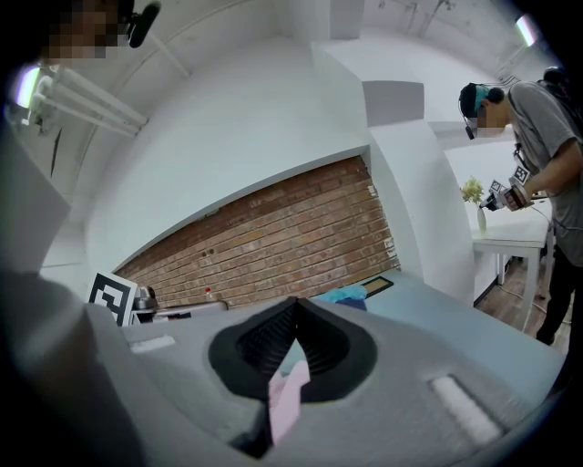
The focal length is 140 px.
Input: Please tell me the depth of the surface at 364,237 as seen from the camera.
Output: Around 70.6 centimeters.
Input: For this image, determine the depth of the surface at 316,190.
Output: Around 74.1 centimeters.
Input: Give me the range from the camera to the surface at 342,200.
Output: Around 72.4 centimeters.
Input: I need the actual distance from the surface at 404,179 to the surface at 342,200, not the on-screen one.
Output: Around 32.5 centimeters.
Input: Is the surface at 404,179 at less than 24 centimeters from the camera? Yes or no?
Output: No.
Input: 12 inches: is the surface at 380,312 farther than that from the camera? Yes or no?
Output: Yes.
